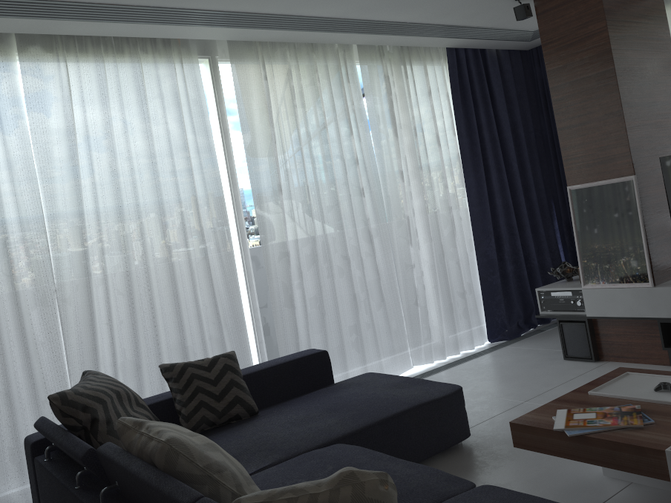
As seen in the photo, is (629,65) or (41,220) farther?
(629,65)

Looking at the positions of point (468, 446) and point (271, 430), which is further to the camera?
point (468, 446)

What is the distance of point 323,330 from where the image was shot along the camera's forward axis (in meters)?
4.62

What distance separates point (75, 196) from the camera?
3758 mm

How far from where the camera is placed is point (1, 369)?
354 centimetres

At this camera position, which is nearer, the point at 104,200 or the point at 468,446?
the point at 468,446

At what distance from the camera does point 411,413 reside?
3187 millimetres

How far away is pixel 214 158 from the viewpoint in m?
4.30

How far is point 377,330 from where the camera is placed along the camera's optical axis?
16.3 feet

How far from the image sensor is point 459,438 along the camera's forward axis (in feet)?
11.0

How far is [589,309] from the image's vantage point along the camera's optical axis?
14.5ft

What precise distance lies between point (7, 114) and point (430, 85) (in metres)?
3.26

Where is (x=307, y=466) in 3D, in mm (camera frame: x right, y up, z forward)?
(-107, -830, 2624)

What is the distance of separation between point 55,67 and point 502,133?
12.3 feet

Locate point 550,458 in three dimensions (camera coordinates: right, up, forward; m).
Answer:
(0.99, -0.94, 3.06)

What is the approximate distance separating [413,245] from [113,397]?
2853 millimetres

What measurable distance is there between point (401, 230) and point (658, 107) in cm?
201

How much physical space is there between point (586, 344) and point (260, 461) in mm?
2653

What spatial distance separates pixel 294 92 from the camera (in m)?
4.59

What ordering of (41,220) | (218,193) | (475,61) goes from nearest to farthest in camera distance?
1. (41,220)
2. (218,193)
3. (475,61)

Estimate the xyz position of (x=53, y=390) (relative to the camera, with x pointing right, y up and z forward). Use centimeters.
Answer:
(-154, -76, 370)

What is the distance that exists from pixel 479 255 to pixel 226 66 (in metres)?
2.61

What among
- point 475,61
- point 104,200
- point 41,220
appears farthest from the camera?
point 475,61
